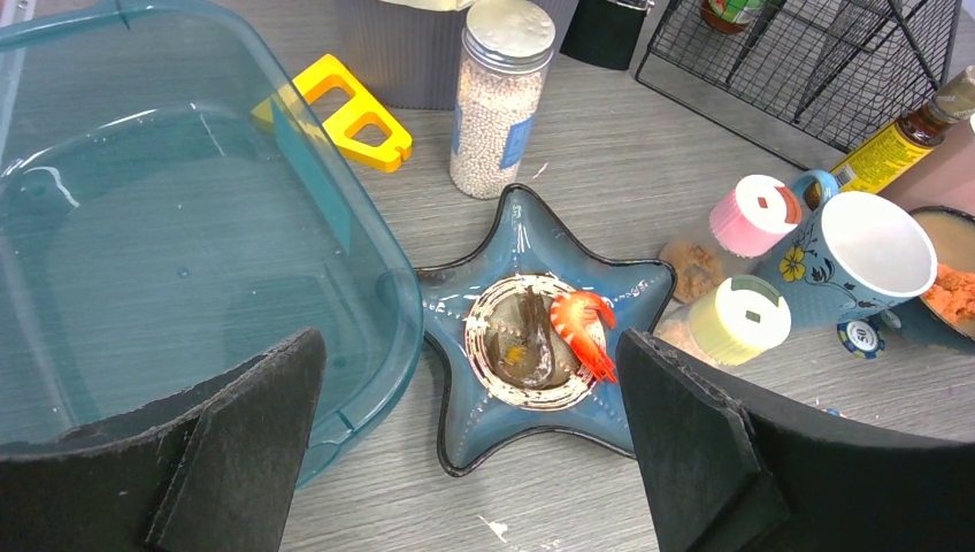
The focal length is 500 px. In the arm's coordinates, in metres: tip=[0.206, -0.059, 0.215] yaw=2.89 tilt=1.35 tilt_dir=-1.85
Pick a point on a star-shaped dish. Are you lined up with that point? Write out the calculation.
Star-shaped dish: at (529, 253)
Where the gripper would land if lowered vertically: (444, 434)
Gap right in the picture ≈ 0.062 m
Gap up in the picture ≈ 0.140 m
Picture right, in the arm's axes = (cos(yaw), sin(yaw)) = (cos(2.89), sin(2.89)) = (-0.969, 0.249)
Picture up, in the arm's axes = (-sin(yaw), cos(yaw)) = (-0.249, -0.969)
Move = gap right · picture right + gap up · picture up = 0.062 · (-0.969, 0.249) + 0.140 · (-0.249, -0.969) = (-0.095, -0.120) m
Goal = tip + move = (0.206, -0.059) + (-0.095, -0.120) = (0.111, -0.179) m
Distance to move = √((-0.095)² + (-0.120)²) = 0.153 m
Lined up (within 0.02 m)? 0.153 ≥ 0.02, so no
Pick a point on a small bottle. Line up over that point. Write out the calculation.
Small bottle: at (509, 31)
Where the gripper would land if lowered vertically: (444, 434)
Gap right in the picture ≈ 0.026 m
Gap up in the picture ≈ 0.220 m
Picture right, in the arm's axes = (cos(yaw), sin(yaw)) = (cos(2.89), sin(2.89)) = (-0.969, 0.249)
Picture up, in the arm's axes = (-sin(yaw), cos(yaw)) = (-0.249, -0.969)
Move = gap right · picture right + gap up · picture up = 0.026 · (-0.969, 0.249) + 0.220 · (-0.249, -0.969) = (-0.080, -0.207) m
Goal = tip + move = (0.206, -0.059) + (-0.080, -0.207) = (0.126, -0.266) m
Distance to move = √((-0.080)² + (-0.207)²) = 0.222 m
Lined up before the move (within 0.02 m)? 0.222 ≥ 0.02, so no
